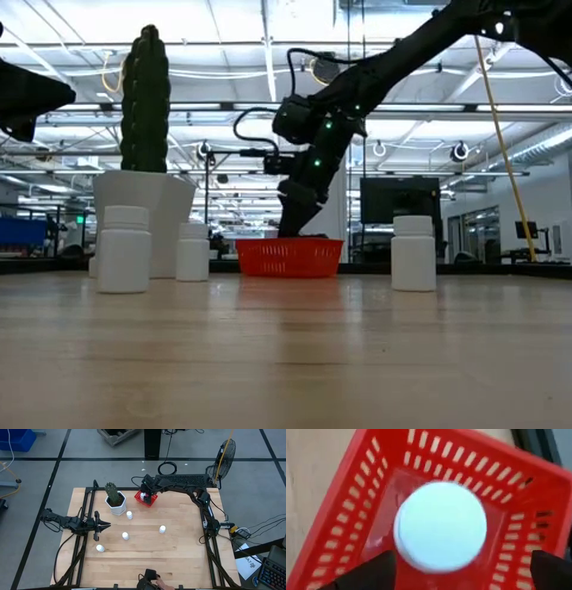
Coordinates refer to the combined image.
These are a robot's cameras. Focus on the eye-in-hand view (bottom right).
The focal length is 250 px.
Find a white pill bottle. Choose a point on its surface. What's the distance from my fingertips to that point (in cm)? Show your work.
Where the fingertips would meet: pixel (463, 560), depth ~ 10.9 cm
White pill bottle: pixel (440, 527), depth ~ 9.5 cm
Forward = object depth - fingertip depth = 9.5 - 10.9 = -1.4 cm
Right of the fingertips ~ -1.0 cm
Down from the fingertips ~ -1.5 cm
Distance = sqrt(forward**2 + right**2 + down**2) = sqrt((-1.4)**2 + (-1.0)**2 + (-1.5)**2) = 2.3 cm
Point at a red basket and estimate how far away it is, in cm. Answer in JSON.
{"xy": [529, 485], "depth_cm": 14.0}
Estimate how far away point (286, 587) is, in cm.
10.0
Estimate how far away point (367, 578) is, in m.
0.078
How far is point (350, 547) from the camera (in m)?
0.142
